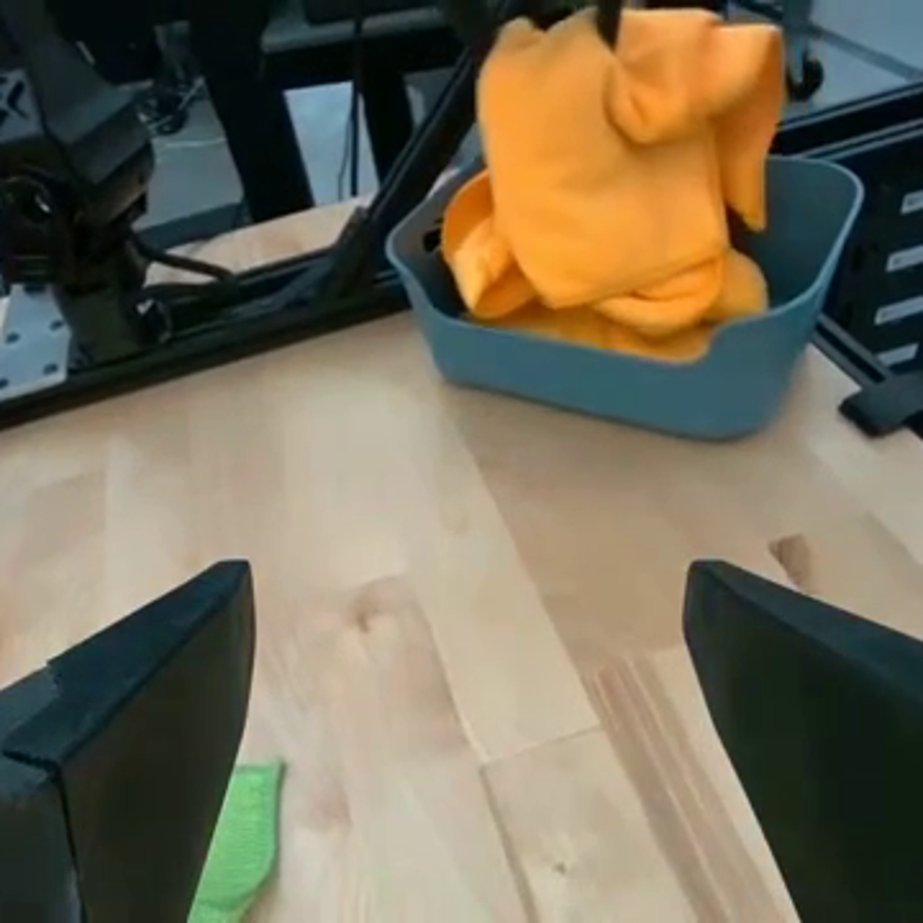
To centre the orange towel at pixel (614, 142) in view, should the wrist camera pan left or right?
right
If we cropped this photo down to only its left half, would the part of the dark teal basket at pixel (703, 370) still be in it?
no
